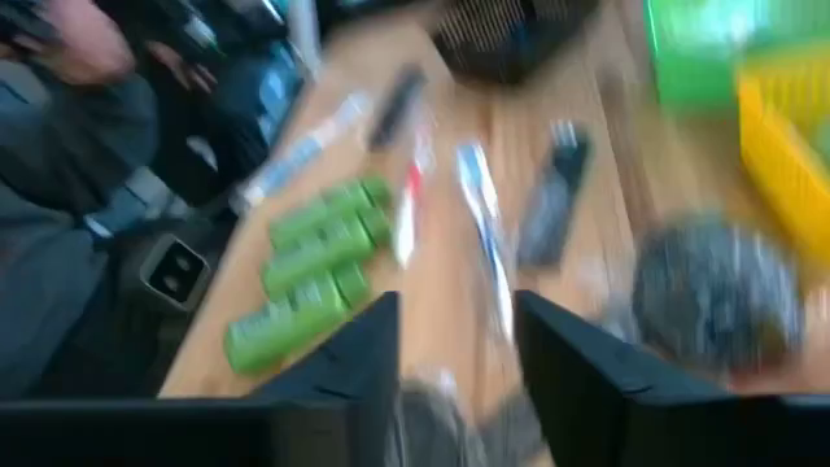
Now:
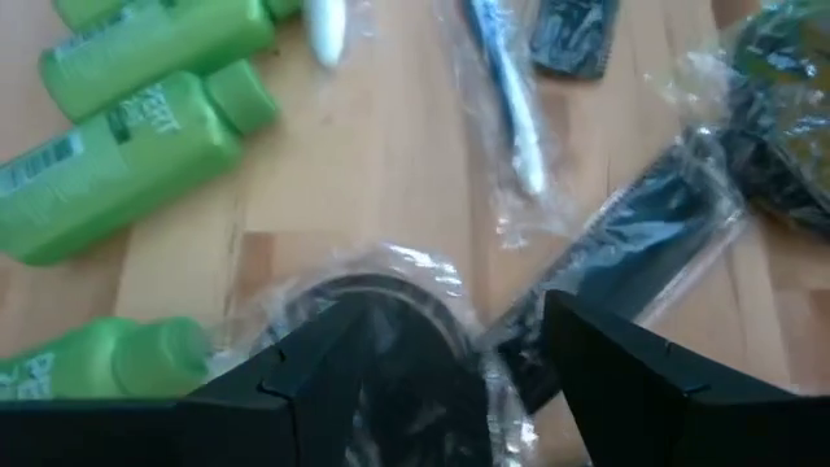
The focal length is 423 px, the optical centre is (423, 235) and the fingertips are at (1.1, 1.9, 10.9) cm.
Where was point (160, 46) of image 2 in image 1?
[316, 259]
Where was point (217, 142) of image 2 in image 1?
[337, 308]
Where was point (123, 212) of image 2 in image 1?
[284, 347]
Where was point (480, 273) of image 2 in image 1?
[477, 388]
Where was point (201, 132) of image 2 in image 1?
[331, 304]
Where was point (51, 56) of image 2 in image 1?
[268, 268]
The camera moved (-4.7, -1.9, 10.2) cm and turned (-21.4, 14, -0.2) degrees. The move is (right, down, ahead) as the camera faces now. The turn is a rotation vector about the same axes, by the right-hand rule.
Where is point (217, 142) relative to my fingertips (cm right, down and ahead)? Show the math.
In image 1: (337, 308)
Lens distortion: small
Without the rotation = (337, 308) rotated by (21.4, -14, 0.2) degrees = (219, 146)
Parallax in y = 146 - 142 = 4 px, too small to triangulate
Depth by eye ≈ 14.3 cm
Right of the camera = (x - centre x) * depth / focal length = (217 - 423) * 14.3 / 423 = -7.0 cm
Down from the camera = (y - centre y) * depth / focal length = (142 - 235) * 14.3 / 423 = -3.1 cm
From the fingertips = (right, down, depth) - fingertips = (-7.0, -3.1, 14.3) - (1.1, 1.9, 10.9) = (-8.1, -5.0, 3.4) cm
Between the fingers? no
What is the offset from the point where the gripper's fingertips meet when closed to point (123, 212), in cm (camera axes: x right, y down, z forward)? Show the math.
In image 1: (284, 347)
Lens distortion: small, but the point shifts too little to triangulate reliably
Depth by eye ≈ 13.8 cm
Right of the camera = (x - centre x) * depth / focal length = (123 - 423) * 13.8 / 423 = -9.8 cm
Down from the camera = (y - centre y) * depth / focal length = (212 - 235) * 13.8 / 423 = -0.8 cm
From the fingertips = (right, down, depth) - fingertips = (-9.8, -0.8, 13.8) - (1.1, 1.9, 10.9) = (-10.9, -2.7, 2.9) cm
Between the fingers? no
